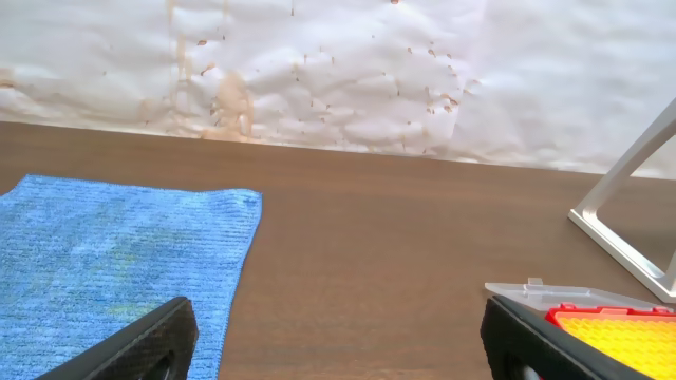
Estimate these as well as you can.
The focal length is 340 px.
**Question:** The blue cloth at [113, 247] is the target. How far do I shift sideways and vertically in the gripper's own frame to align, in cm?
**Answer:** The gripper should go 22.9 centimetres to the left and 12.7 centimetres down.

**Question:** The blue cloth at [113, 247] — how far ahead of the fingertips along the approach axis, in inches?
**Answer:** Roughly 7.6 inches ahead of the tips.

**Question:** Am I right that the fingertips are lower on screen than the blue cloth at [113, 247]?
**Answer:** Yes.

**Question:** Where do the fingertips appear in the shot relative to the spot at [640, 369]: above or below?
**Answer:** The fingertips appear above the spot at [640, 369] in the shot.

